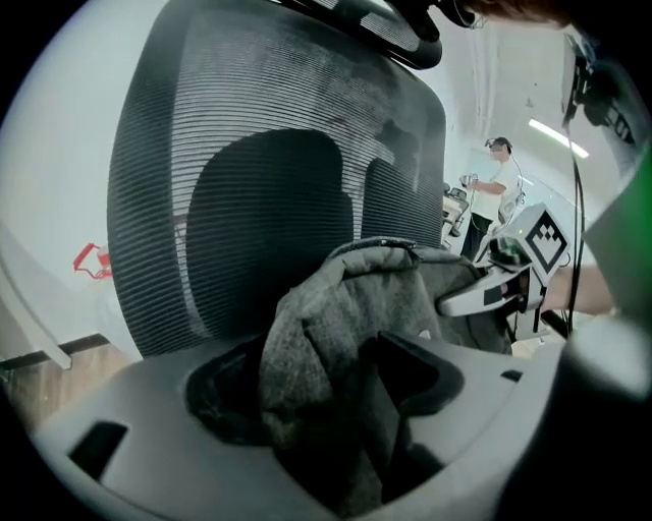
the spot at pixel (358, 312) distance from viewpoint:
11.2 cm
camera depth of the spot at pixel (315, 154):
11.4 cm
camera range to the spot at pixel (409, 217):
20.3 cm
